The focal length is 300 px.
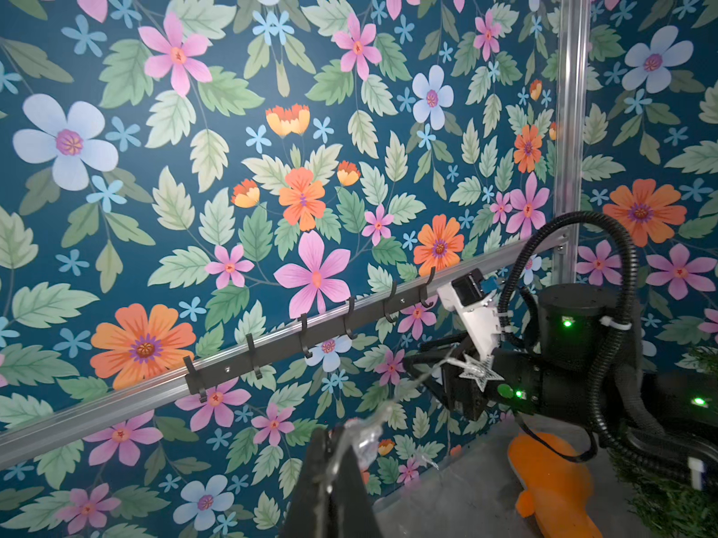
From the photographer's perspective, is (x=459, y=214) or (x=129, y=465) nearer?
(x=129, y=465)

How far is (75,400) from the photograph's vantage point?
0.351 m

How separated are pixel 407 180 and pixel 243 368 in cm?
37.8

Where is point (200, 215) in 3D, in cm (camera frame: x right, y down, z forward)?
(-21.0, -6.6, 38.2)

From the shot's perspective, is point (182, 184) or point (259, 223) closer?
point (182, 184)

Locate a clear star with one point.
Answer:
[481,375]

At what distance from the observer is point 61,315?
1.085 ft

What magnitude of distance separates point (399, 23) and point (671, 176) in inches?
20.85

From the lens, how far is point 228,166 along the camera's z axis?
385 millimetres

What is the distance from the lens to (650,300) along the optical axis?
2.107 feet

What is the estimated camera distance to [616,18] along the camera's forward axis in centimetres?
57.9

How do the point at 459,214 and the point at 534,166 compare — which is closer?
the point at 459,214

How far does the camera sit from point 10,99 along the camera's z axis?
27.6 cm

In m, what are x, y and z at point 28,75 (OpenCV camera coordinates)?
(-0.337, -0.185, 0.279)

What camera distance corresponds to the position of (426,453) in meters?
0.662

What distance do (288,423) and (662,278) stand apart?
29.07 inches

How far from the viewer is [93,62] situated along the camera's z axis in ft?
0.989

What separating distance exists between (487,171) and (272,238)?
423 millimetres
